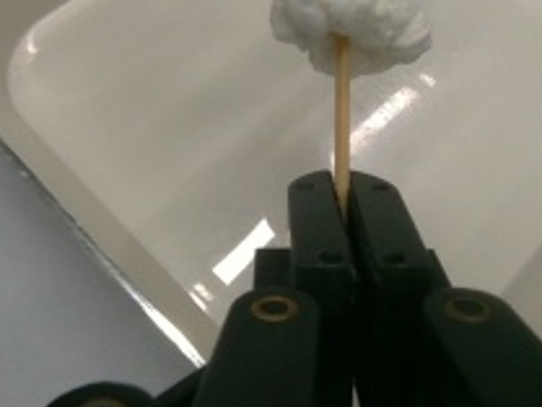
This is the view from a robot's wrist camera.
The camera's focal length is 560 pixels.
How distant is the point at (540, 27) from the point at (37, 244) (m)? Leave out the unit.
0.144

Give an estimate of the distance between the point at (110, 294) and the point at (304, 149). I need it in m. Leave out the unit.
0.057

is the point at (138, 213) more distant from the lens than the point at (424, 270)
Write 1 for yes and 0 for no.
1

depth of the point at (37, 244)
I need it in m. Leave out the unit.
0.129

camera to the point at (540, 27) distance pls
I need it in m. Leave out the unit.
0.155

